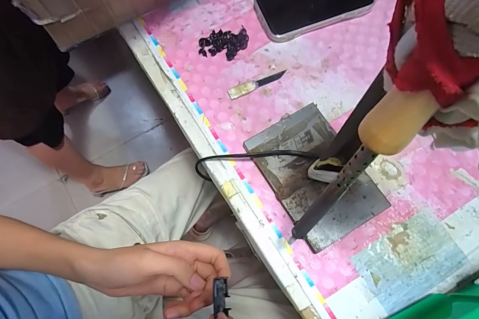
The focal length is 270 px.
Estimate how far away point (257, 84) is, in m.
0.340
